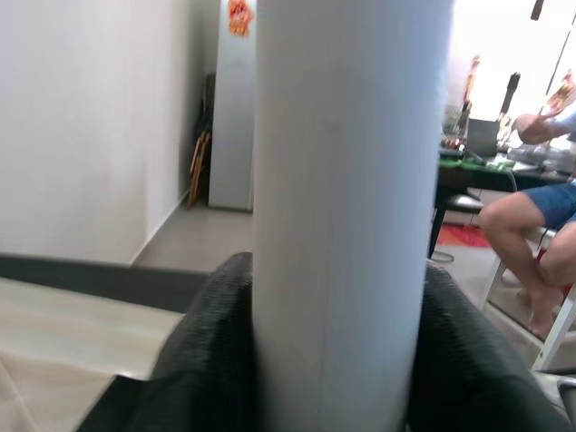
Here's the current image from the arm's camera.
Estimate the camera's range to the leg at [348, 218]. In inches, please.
2.2
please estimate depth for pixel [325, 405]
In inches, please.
2.4
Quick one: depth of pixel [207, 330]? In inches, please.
2.4
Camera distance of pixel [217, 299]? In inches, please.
2.6
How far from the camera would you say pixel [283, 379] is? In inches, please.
2.4
